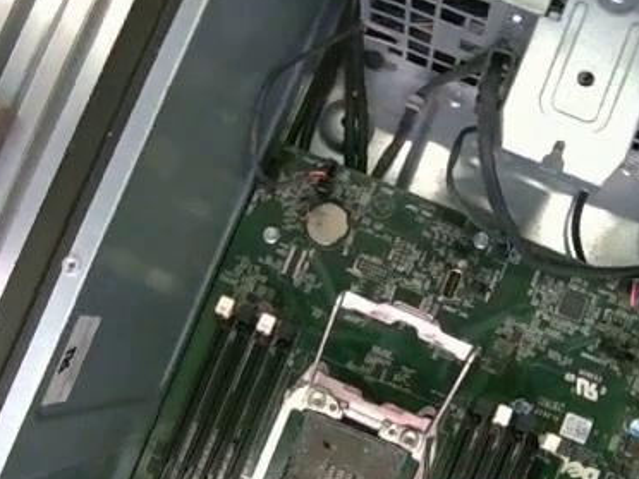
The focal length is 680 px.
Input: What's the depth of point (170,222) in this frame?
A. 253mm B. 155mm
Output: A
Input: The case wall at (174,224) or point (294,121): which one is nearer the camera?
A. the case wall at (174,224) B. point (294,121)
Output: A
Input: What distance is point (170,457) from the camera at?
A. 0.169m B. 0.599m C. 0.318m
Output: C
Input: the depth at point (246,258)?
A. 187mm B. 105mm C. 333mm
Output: C
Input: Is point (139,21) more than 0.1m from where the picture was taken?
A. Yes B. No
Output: A
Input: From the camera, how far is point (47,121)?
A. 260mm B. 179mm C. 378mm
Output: C
